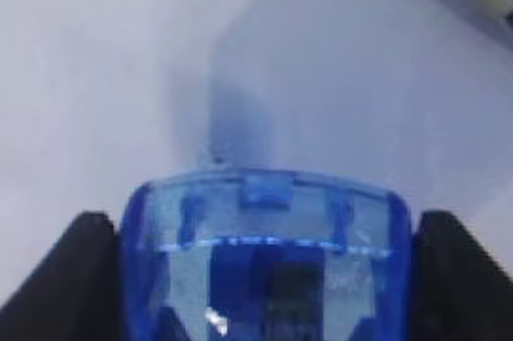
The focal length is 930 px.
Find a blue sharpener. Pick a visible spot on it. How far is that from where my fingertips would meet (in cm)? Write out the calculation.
Where the fingertips would meet: pixel (257, 238), depth: about 12.1 cm
Blue sharpener: pixel (264, 336), depth: about 10.7 cm
Forward = object depth - fingertip depth = 10.7 - 12.1 = -1.4 cm
Right of the fingertips: about 0.1 cm
Down from the fingertips: about 0.8 cm
Straight-line distance = sqrt(forward^2 + right^2 + down^2) = sqrt((-1.4)^2 + 0.1^2 + 0.8^2) = 1.6 cm
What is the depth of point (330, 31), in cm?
13.6
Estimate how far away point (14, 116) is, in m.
0.14
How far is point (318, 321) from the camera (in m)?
0.11
